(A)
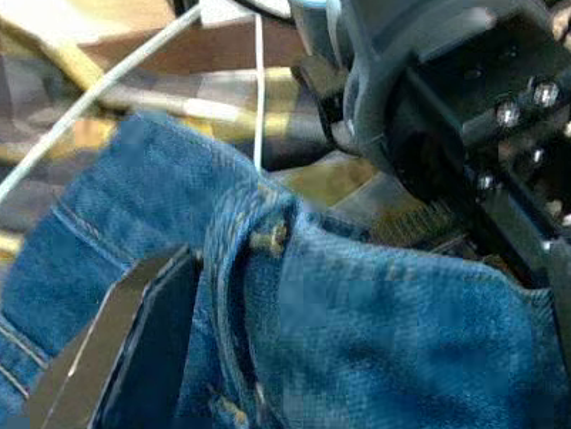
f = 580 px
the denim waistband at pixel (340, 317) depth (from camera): 0.10 m
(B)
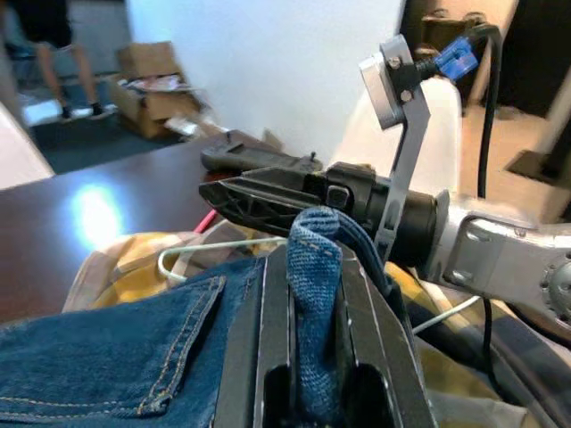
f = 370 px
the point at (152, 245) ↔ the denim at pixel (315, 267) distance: 0.35 m
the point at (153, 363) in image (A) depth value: 0.09 m
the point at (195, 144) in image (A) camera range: 0.14 m
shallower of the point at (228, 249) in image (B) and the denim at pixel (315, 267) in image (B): The denim at pixel (315, 267) in image (B)
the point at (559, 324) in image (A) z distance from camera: 0.09 m
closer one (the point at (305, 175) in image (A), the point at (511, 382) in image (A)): The point at (511, 382) in image (A)
